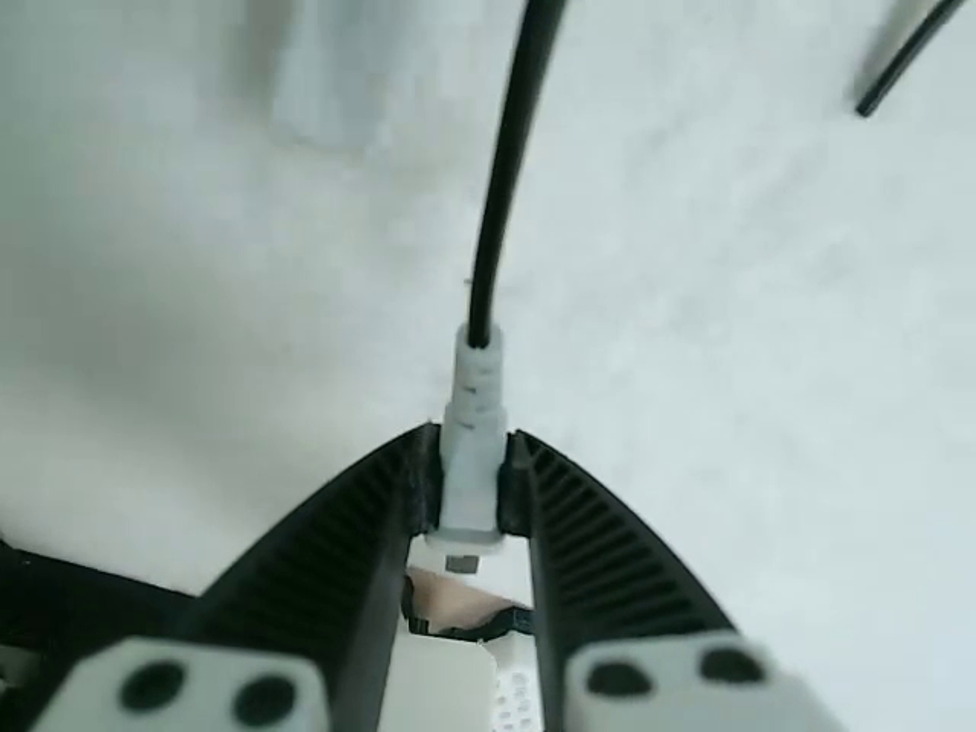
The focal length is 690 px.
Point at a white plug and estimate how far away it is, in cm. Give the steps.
Position in the image: (473, 433)
Edges: (439, 448), (503, 451)
Size in pixels = sqrt((503 - 439)^2 + (451 - 448)^2) = 64 px
True size: about 1.2 cm
Depth = focal length * true size / size in pixels = 690 * 1.2 / 64 = 12.9 cm
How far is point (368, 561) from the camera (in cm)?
9.6
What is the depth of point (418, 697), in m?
0.24
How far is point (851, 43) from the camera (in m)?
0.13
